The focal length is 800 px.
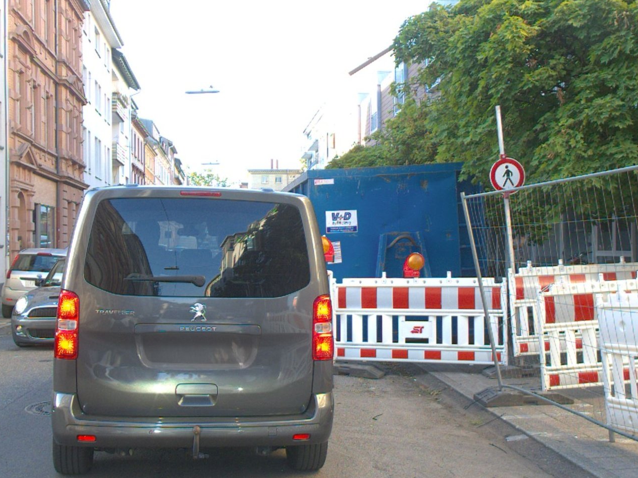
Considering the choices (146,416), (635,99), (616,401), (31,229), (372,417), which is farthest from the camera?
(31,229)

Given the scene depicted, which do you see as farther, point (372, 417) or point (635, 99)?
point (635, 99)

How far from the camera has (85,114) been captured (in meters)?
38.8

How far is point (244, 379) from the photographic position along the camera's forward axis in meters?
4.96

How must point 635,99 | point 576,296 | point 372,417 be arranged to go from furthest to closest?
point 635,99
point 576,296
point 372,417

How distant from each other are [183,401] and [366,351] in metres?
5.34

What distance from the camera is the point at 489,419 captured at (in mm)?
7399

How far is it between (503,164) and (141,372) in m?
5.98

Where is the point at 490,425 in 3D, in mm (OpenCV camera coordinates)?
(1533, 1596, 7280)

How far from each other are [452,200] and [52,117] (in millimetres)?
23880

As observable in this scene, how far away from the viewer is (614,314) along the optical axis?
6267mm

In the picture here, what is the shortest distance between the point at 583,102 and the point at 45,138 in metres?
25.0

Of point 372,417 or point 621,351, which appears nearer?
point 621,351

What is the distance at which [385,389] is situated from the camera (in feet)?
30.9

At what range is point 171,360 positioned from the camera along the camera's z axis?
4.90m

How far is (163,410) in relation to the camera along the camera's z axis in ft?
15.6

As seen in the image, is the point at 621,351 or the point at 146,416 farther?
the point at 621,351

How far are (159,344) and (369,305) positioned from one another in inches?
216

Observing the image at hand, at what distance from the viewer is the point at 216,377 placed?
4941 millimetres

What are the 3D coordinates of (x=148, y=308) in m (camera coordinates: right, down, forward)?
(-1.04, 0.40, 4.85)

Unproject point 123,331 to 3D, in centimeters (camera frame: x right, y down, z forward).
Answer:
(-119, 54, 486)

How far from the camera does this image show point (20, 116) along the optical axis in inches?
1056

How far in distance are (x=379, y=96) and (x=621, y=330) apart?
4597 centimetres
